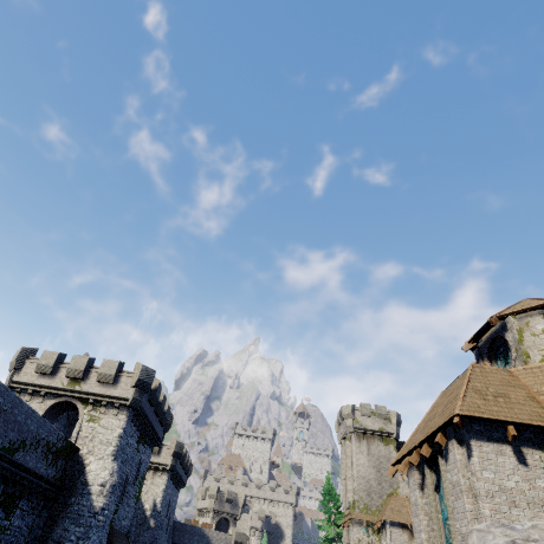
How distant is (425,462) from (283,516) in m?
74.7

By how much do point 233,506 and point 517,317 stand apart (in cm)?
5979

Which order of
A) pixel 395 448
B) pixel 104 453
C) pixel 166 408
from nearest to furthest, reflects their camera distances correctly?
pixel 104 453, pixel 166 408, pixel 395 448

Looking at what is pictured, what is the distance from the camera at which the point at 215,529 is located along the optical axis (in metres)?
62.0

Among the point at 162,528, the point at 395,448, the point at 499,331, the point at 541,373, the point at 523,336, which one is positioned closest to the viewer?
the point at 541,373

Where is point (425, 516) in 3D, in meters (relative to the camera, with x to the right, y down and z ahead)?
(5.99, 9.83, 15.45)

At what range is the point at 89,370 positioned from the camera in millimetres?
28126

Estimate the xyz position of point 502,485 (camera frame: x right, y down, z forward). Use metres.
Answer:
(7.06, 6.73, 12.37)

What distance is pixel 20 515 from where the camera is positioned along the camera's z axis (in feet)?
63.6

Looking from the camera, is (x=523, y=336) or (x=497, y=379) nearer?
(x=497, y=379)

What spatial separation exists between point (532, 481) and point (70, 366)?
28.4m

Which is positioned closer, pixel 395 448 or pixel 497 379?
pixel 497 379

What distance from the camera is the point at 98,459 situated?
24479mm

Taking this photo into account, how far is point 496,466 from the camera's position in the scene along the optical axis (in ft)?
41.8

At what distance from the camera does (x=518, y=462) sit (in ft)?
42.2

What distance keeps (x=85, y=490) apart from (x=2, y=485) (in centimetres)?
638

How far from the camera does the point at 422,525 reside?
15.2m

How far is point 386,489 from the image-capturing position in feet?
164

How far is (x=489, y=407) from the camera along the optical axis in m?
13.8

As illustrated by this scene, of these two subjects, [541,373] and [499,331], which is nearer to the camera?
[541,373]

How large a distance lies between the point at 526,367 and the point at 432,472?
577 cm

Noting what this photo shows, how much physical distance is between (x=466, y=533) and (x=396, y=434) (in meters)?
45.8

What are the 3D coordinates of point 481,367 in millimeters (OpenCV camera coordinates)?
(8621, 4080, 16717)
